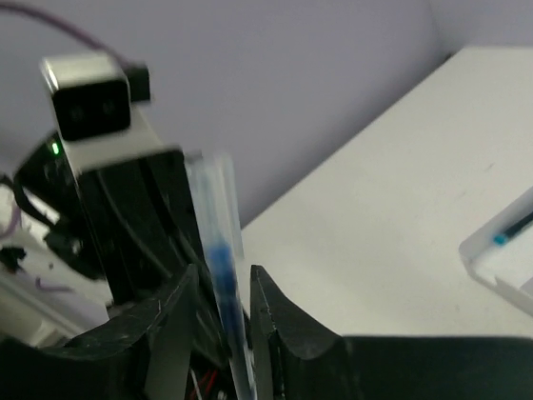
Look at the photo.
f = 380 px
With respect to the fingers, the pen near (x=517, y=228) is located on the right.
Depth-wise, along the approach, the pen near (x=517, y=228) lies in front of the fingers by 198 millimetres.
